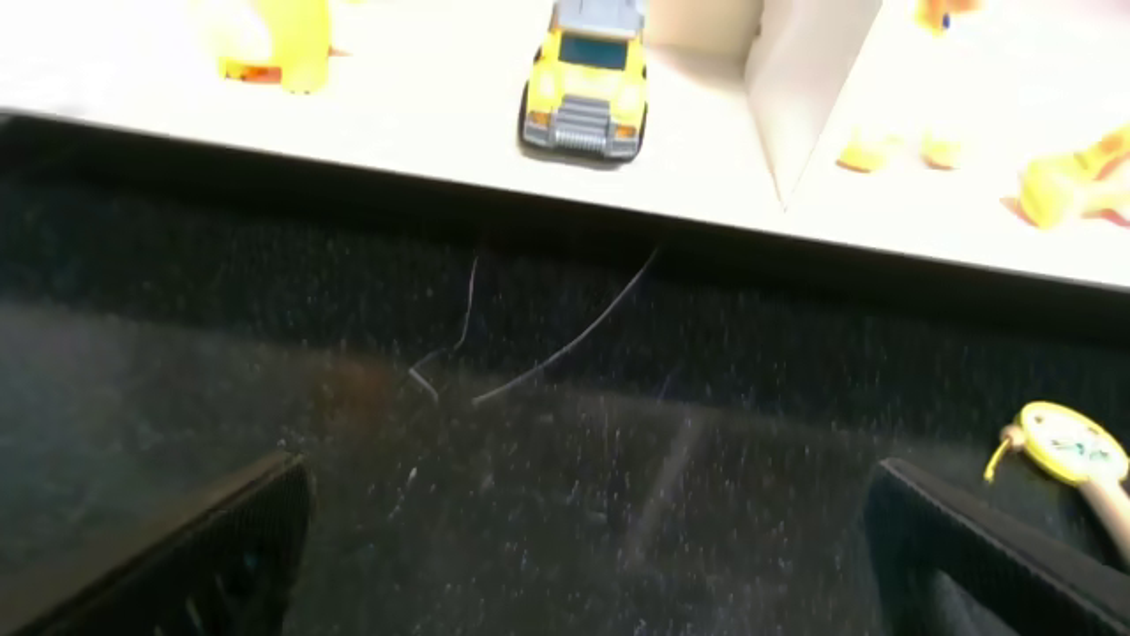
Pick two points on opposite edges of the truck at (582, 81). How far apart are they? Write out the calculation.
Real size ≈ 5.4 cm
Edges: (527, 81), (645, 81)
Apparent size = 645 - 527 = 118 px
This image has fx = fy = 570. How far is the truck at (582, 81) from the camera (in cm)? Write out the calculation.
Depth = focal length × real size / apparent size = 570 × 5.4 / 118 = 26.1 cm
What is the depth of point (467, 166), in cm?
27.4
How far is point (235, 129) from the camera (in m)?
0.277
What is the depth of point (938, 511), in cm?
7.9
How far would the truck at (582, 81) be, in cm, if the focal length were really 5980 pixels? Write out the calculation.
Depth = focal length × real size / apparent size = 5980 × 5.4 / 118 = 273.7 cm
